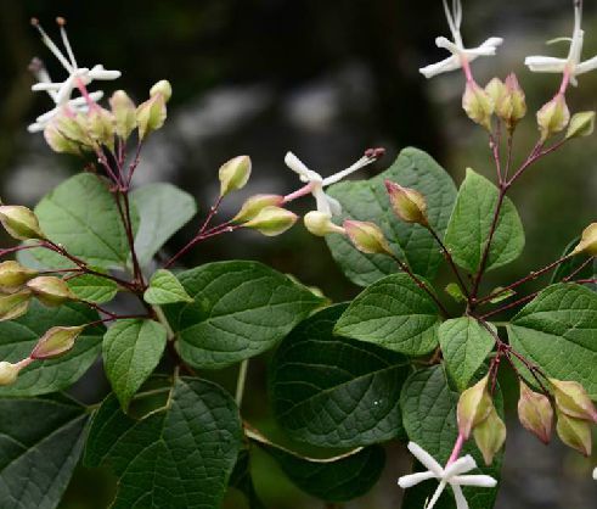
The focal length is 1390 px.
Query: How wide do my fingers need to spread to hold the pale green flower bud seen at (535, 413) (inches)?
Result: ~0.3in
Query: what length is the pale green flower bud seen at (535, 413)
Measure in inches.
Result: ~0.6in
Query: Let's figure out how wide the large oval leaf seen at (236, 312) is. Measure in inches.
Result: ~0.9in
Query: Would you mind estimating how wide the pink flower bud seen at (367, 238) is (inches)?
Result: ~0.3in
